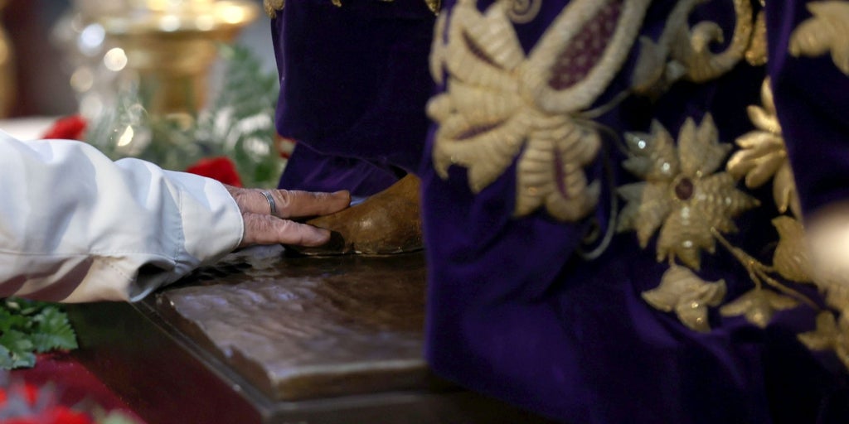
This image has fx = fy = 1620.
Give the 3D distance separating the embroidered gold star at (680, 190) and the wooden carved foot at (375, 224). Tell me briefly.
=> About 0.4 m apart.
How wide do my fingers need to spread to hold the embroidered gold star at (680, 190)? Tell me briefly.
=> Probably around 0.1 m.
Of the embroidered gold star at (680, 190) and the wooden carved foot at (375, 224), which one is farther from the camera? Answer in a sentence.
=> The wooden carved foot is further away.
